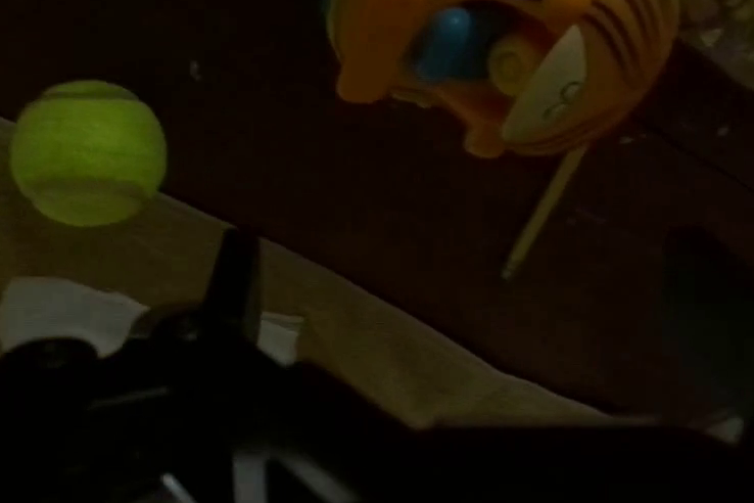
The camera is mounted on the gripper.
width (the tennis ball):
60 mm
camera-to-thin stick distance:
366 mm
